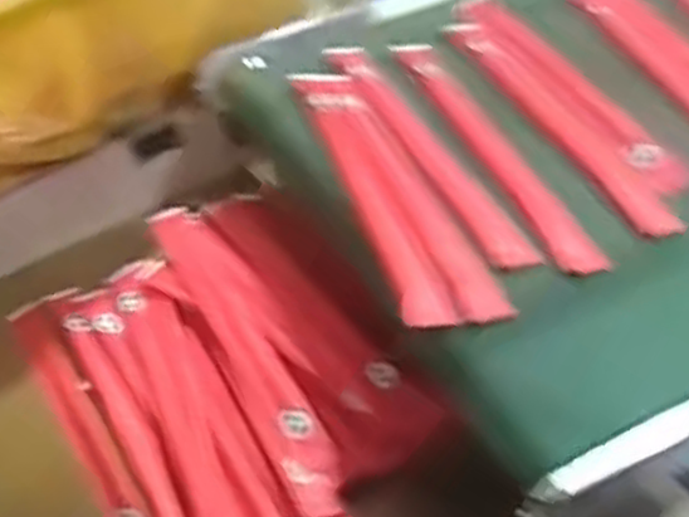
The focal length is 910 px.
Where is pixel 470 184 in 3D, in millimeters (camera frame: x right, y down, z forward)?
(80, -47, 591)

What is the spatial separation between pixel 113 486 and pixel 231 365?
110mm

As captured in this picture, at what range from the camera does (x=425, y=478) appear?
2.008 feet

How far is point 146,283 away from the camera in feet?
2.149

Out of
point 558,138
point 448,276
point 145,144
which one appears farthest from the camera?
point 145,144

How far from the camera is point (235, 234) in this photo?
689mm

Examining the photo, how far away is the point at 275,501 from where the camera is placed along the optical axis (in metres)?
0.551

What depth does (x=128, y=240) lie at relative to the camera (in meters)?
0.730

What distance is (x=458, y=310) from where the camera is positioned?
20.49 inches

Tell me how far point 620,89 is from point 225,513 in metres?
0.387

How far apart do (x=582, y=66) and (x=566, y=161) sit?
0.099 m

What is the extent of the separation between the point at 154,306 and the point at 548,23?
35.7 centimetres

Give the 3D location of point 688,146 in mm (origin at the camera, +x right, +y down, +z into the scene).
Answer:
(220, -71, 610)

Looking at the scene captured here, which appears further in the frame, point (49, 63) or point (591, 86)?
point (591, 86)

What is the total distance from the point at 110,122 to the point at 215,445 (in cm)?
25.9

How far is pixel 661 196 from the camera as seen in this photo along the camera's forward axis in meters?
0.582

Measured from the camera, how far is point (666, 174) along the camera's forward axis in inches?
23.36

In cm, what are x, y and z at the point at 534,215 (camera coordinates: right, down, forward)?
(11.6, -2.6, 57.0)

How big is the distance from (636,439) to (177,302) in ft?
1.068

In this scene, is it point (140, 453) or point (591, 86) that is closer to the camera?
point (140, 453)

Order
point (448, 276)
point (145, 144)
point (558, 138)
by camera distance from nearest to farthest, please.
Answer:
1. point (448, 276)
2. point (558, 138)
3. point (145, 144)

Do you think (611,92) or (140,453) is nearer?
(140,453)

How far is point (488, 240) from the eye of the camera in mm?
556
